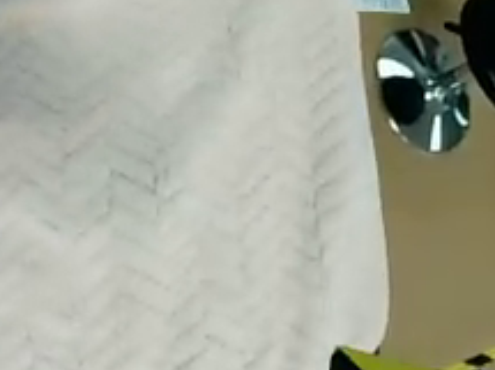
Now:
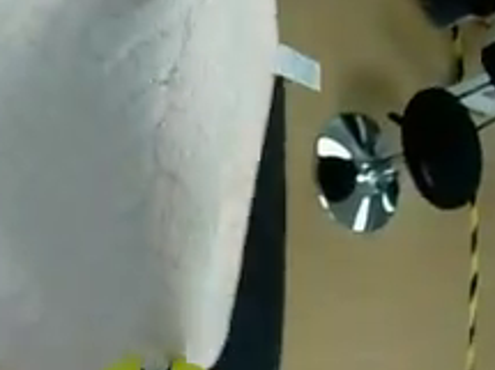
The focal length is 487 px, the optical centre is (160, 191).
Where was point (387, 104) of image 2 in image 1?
[441, 14]
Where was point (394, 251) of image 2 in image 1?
[475, 167]
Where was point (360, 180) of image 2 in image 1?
[428, 98]
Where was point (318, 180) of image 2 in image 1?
[385, 103]
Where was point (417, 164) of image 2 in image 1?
[484, 73]
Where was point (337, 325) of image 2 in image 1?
[429, 255]
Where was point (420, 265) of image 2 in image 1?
out of view
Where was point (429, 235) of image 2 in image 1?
out of view
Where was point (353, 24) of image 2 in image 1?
out of view
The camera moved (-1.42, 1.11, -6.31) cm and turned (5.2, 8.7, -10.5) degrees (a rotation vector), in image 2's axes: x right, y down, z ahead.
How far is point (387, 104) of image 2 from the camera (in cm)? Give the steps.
Same point in image 1: (441, 14)
Lens distortion: too large to triangulate
Estimated depth: about 144.0 cm
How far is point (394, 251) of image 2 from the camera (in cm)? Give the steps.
Same point in image 1: (475, 167)
Lens distortion: too large to triangulate
Estimated depth: about 137.1 cm
